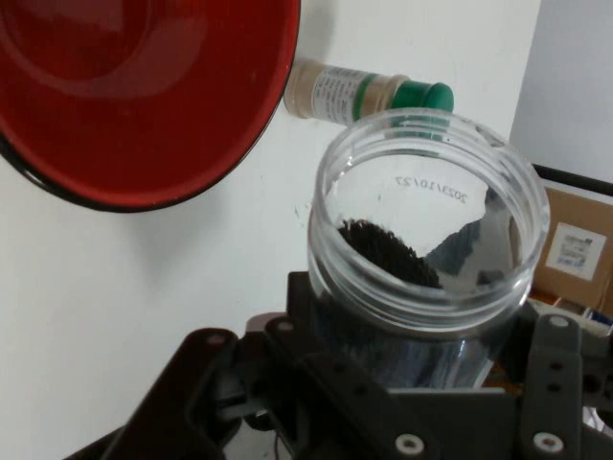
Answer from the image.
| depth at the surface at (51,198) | 26.9 cm |
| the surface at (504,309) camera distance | 15.0 cm |
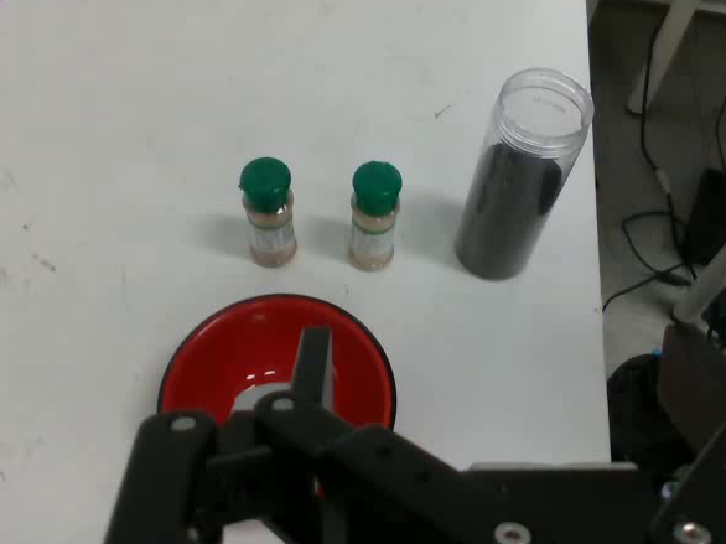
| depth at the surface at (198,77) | 71.4 cm |
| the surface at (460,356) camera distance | 58.1 cm |
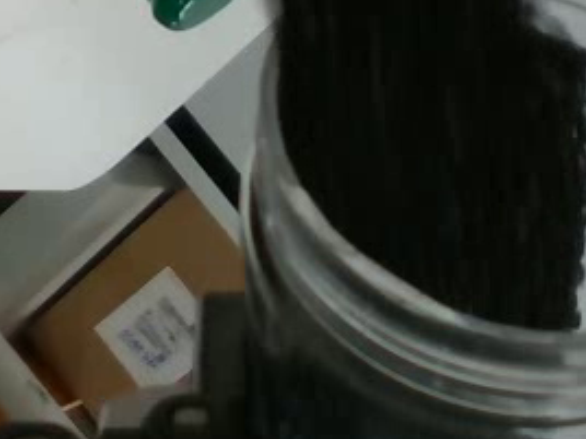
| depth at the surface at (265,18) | 73.5 cm |
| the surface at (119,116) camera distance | 70.0 cm |
